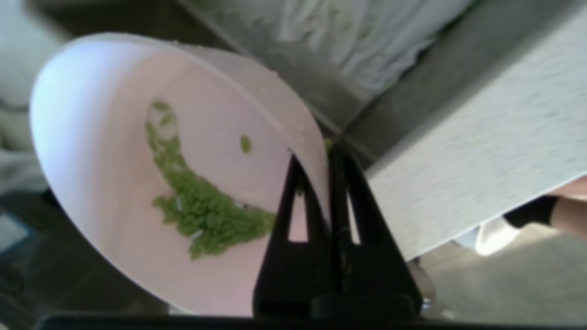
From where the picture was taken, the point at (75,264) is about 433 mm away.
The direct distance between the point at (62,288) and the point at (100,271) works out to 48 mm.
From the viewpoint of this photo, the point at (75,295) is 427 mm away.
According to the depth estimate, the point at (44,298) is 404 mm from the camera.
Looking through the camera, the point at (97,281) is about 446 mm away.
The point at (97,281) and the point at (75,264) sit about 41 mm from each other.
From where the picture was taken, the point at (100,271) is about 448 mm away.
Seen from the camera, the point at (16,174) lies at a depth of 458 mm.
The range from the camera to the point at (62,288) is 419 mm.
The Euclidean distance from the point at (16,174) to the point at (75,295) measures 213 mm.
